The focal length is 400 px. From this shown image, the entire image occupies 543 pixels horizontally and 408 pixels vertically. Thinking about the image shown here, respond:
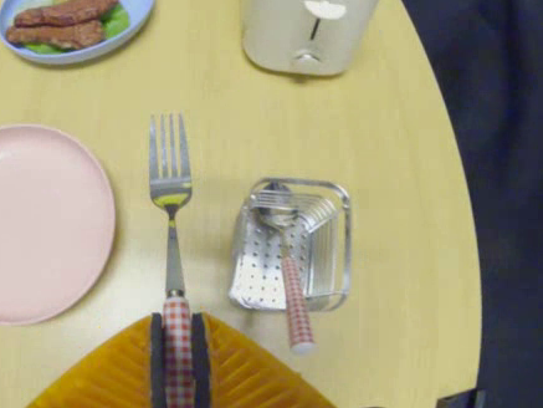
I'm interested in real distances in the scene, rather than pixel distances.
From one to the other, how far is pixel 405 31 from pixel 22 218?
0.551 metres

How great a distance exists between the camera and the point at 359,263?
1.224 ft

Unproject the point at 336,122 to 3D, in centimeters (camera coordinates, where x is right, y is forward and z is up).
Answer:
(7.3, 42.9, 9.9)

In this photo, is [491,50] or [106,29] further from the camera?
[491,50]

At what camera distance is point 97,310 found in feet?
1.034

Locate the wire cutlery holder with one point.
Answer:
(326,245)

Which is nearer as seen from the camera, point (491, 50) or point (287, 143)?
point (287, 143)

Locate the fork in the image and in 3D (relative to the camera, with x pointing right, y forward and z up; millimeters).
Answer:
[170,189], at (-50, 195, 8)

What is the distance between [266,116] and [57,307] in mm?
297

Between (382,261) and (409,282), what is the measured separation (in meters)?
0.039

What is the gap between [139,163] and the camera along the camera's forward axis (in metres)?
0.370

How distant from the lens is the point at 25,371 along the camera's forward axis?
27.8 centimetres

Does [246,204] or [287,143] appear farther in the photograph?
[287,143]

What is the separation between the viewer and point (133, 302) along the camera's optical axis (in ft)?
1.065

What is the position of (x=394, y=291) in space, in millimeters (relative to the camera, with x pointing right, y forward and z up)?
(121, 369, -99)

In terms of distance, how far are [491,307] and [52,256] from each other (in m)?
0.950

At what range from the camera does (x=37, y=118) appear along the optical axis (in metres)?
0.363

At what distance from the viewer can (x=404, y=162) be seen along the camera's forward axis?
0.426m

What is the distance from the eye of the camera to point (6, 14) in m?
0.362
